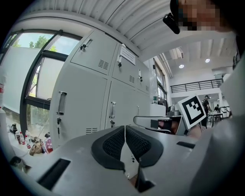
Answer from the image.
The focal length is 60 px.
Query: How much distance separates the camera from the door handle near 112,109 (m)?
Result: 0.381
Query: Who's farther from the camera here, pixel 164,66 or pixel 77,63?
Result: pixel 164,66
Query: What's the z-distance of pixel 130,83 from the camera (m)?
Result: 0.520
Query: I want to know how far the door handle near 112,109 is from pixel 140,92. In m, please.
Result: 0.376
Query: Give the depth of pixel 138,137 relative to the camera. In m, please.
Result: 0.068
